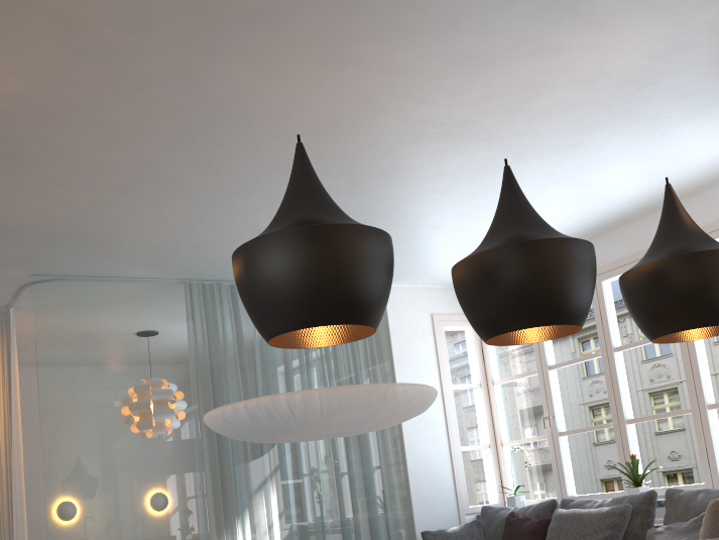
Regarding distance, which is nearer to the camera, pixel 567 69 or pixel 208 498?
pixel 567 69

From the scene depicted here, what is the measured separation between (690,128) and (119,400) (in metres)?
3.95

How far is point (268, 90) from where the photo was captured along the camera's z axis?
3.94 m

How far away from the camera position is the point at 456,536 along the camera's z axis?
6561 millimetres

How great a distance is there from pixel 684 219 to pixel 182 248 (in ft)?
12.0

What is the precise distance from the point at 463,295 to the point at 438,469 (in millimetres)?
4949

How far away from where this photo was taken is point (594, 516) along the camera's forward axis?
5.65 metres

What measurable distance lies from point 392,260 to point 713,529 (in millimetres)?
2912

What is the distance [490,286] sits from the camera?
8.15ft

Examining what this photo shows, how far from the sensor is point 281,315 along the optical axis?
2.11 metres

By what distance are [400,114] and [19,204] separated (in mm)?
2102

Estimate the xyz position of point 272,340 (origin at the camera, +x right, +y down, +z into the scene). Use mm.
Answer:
(-225, 183, 2302)

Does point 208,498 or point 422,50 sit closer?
point 422,50

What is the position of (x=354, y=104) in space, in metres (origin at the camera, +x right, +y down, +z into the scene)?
(-0.03, -0.75, 4.19)

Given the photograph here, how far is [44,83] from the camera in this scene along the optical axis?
361 centimetres

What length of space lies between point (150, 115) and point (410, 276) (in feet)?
12.1

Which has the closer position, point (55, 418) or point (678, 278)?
point (678, 278)

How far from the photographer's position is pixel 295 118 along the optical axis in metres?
4.24

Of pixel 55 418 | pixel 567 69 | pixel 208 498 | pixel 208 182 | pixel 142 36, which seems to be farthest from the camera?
pixel 208 498

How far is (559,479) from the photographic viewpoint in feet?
22.9

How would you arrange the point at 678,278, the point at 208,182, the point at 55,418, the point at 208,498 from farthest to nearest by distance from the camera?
1. the point at 208,498
2. the point at 55,418
3. the point at 208,182
4. the point at 678,278

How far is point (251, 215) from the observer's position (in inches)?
214

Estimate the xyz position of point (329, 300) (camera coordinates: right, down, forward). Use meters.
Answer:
(-0.07, 0.07, 2.09)
